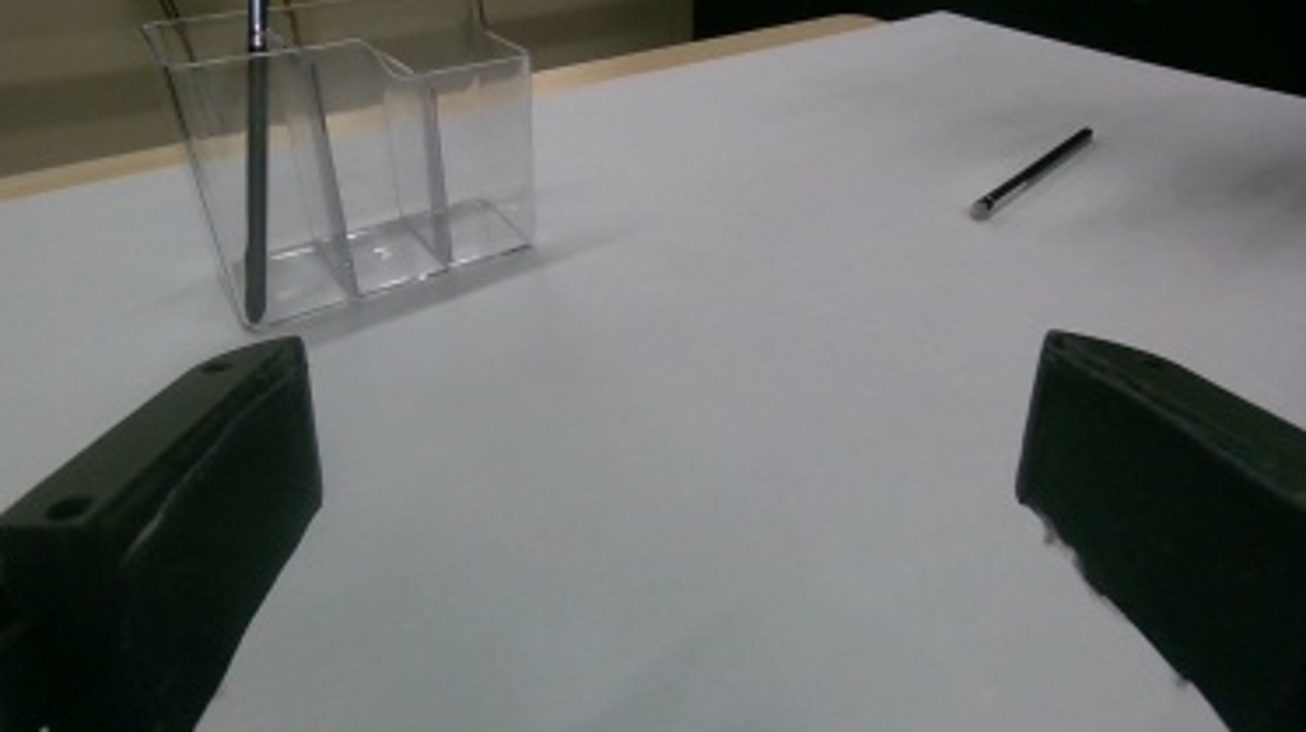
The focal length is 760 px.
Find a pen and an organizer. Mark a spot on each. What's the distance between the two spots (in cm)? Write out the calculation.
Pen: pixel (1017, 183), depth ≈ 39.0 cm
Organizer: pixel (393, 197), depth ≈ 29.1 cm
Difference across the image ≈ 29.6 cm
Depth difference = 39.0 - 29.1 = 9.9 cm
Distance = √(difference across the image² + depth difference²) = √(29.6² + 9.9²) = 31.2 cm
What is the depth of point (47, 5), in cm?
119.9
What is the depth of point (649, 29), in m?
1.97
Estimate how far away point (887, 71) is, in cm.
55.4
